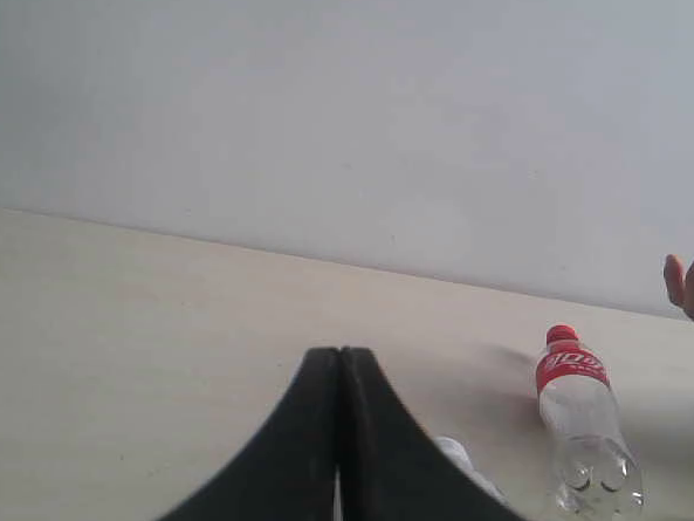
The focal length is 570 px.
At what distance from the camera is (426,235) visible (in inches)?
29.00

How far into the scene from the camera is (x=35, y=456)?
35.6 cm

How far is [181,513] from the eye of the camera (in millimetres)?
64

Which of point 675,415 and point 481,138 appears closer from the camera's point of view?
point 675,415

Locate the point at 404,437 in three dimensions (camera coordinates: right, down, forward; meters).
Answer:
(0.008, 0.025, 0.084)

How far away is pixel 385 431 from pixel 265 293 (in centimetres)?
53.2

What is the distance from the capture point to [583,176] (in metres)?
0.73

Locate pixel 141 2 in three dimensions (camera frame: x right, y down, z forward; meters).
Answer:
(-0.205, -0.256, 0.566)

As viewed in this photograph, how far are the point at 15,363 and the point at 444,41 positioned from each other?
1.671 feet

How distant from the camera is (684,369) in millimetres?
690

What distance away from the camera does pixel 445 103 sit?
658mm

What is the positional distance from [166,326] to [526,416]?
12.94 inches

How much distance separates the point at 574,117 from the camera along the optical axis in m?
0.69

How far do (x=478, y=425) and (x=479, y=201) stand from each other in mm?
318

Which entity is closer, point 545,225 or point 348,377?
point 348,377

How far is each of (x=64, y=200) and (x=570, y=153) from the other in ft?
1.97

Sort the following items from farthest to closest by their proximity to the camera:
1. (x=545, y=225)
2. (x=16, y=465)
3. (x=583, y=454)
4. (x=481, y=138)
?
(x=545, y=225) > (x=481, y=138) > (x=583, y=454) > (x=16, y=465)

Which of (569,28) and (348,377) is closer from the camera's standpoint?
(348,377)

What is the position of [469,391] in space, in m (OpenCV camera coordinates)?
(0.112, 0.120, 0.537)

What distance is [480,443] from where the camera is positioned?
0.47 m

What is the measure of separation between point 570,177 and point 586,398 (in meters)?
0.37

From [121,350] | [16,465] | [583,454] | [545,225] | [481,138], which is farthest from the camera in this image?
[545,225]

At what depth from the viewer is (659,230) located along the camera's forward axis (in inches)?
30.72
